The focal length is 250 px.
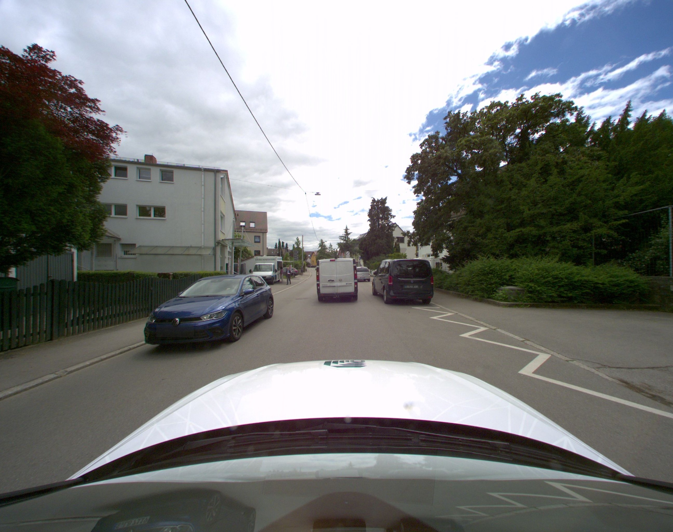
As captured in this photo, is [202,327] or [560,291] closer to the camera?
[202,327]

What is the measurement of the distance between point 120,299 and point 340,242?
1404 inches

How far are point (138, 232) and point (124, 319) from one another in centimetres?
1324

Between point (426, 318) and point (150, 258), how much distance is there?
19.2 m

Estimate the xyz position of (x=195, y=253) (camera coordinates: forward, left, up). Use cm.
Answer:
(1731, 1001, 76)

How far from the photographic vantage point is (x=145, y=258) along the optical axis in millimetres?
17684

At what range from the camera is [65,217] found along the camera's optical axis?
538 cm

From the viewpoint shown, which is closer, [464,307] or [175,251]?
[464,307]

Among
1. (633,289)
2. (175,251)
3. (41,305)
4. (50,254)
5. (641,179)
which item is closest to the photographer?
(41,305)

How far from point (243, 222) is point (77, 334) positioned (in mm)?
45892

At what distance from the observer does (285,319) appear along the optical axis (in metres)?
7.56

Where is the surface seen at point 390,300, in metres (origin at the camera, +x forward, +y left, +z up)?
(10.33, -2.02, -1.46)

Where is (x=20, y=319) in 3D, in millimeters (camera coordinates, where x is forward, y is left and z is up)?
(5030, 6406, -1078)

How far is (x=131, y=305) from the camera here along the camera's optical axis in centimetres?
769

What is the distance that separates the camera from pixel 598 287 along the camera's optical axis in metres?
8.72

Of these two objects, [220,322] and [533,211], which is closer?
[220,322]

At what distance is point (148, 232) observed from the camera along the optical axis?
17741 millimetres

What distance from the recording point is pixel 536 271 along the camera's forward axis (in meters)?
8.99

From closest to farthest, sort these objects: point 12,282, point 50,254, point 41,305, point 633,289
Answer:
point 12,282 < point 41,305 < point 50,254 < point 633,289

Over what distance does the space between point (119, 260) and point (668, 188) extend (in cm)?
3148

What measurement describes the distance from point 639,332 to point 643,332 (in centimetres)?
5

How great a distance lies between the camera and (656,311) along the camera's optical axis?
7943 mm

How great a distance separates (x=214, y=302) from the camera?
220 inches
